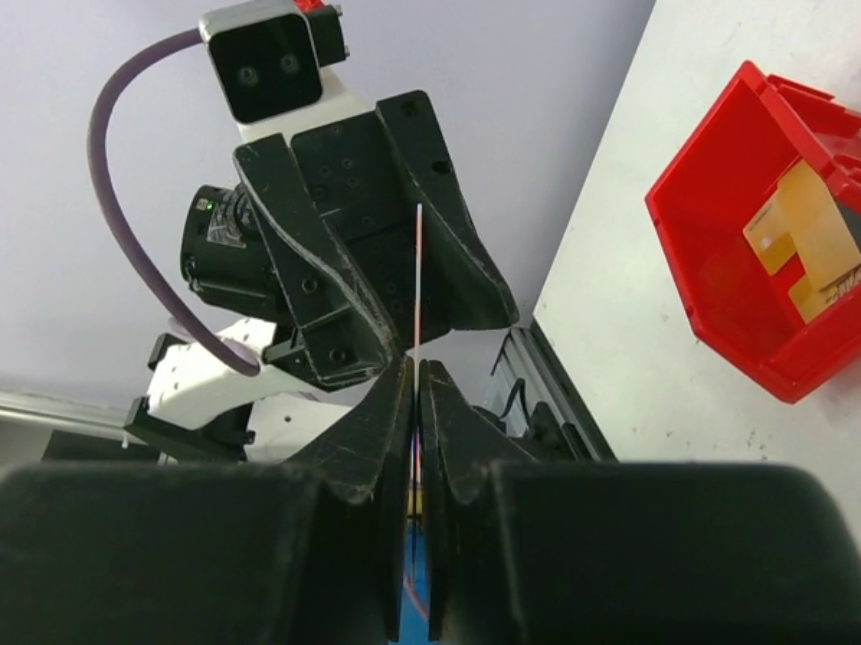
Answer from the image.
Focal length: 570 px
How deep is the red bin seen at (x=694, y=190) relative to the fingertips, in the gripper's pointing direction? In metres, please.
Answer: around 0.251 m
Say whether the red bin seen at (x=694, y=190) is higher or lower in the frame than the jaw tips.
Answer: higher
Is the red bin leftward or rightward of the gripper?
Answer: right
